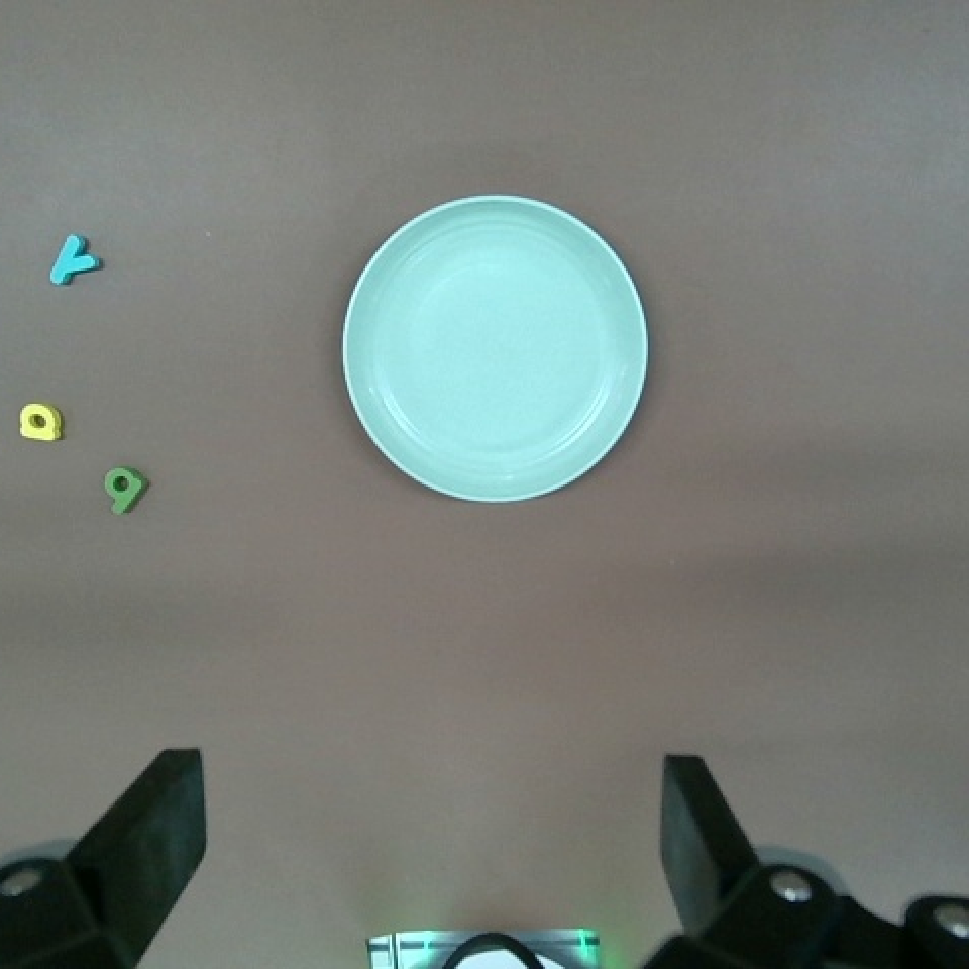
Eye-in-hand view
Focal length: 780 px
What does the green plate measure across, in meters? Number only.
0.199
depth of the green plate
Measure in meters. Number only.
0.530
